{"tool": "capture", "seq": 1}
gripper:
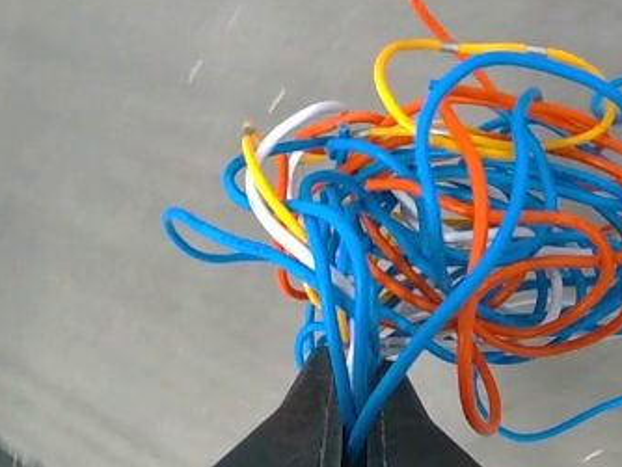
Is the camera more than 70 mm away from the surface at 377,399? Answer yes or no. yes
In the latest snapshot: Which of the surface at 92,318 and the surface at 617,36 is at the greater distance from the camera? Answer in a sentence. Of the surface at 92,318 and the surface at 617,36, the camera is farther from the surface at 92,318.
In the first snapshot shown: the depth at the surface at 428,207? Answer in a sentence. Seen from the camera, the surface at 428,207 lies at a depth of 122 mm.
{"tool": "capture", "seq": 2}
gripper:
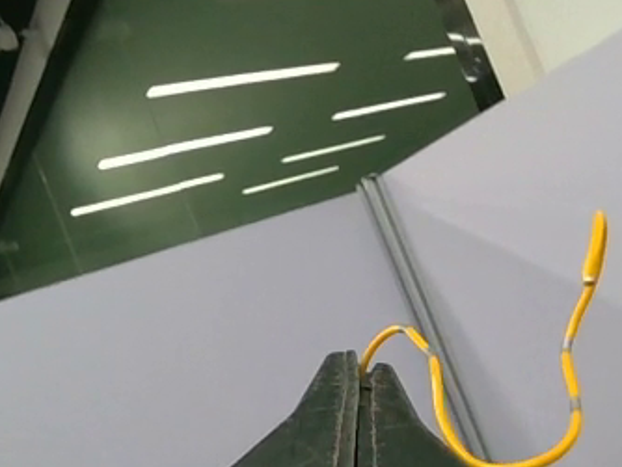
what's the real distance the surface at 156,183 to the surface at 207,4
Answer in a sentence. The estimated distance from the surface at 207,4 to the surface at 156,183 is 752 mm.
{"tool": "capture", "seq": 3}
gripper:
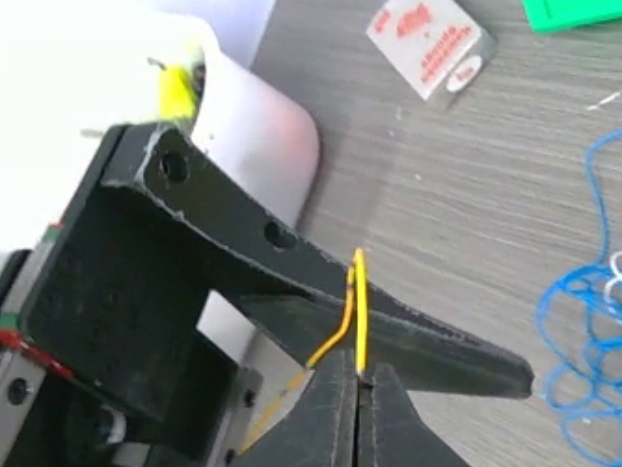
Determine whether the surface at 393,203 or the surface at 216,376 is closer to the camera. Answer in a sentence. Comparing how far the surface at 393,203 and the surface at 216,376 are from the camera, the nearer is the surface at 216,376.
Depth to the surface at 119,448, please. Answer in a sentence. Measured from the camera, the surface at 119,448 is 192 mm away.
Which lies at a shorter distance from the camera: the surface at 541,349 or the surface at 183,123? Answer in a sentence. Of the surface at 541,349 and the surface at 183,123, the camera is closer to the surface at 541,349.
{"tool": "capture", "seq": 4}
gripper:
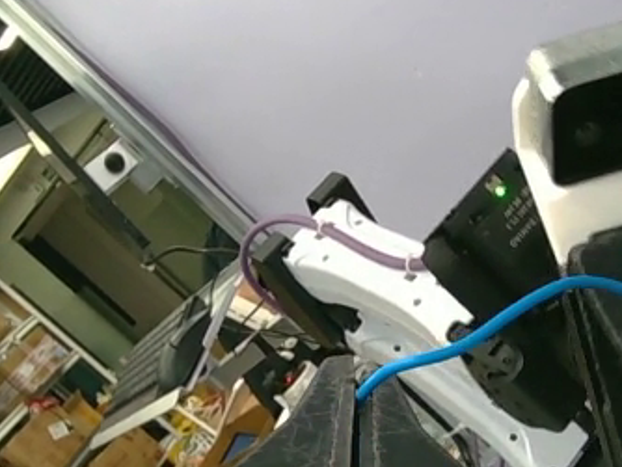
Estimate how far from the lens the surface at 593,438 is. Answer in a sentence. From the lens, the surface at 593,438 is about 496 mm away.
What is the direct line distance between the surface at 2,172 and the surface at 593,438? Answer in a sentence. Taking depth into account, the surface at 2,172 and the surface at 593,438 are 4752 mm apart.
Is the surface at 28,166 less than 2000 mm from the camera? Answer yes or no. no
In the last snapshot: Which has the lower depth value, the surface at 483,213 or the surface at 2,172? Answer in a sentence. Of the surface at 2,172 and the surface at 483,213, the one nearer the lens is the surface at 483,213.
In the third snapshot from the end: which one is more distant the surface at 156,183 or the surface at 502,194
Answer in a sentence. Comparing the surface at 502,194 and the surface at 156,183, the more distant object is the surface at 156,183.
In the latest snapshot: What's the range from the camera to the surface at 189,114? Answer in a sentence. The depth of the surface at 189,114 is 845 mm.
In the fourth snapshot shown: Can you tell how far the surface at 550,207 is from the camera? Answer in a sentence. The distance from the camera to the surface at 550,207 is 236 mm.
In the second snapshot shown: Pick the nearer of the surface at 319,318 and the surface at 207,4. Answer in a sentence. The surface at 319,318 and the surface at 207,4 differ in depth, and the closer of them is the surface at 319,318.
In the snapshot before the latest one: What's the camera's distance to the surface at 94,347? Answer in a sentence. The surface at 94,347 sits 173 mm from the camera.
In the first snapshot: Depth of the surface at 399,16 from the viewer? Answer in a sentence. Relative to the camera, the surface at 399,16 sits at a depth of 217 mm.
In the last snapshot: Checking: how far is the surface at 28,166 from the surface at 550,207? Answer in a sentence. A straight line from the surface at 28,166 to the surface at 550,207 would be 5127 mm long.
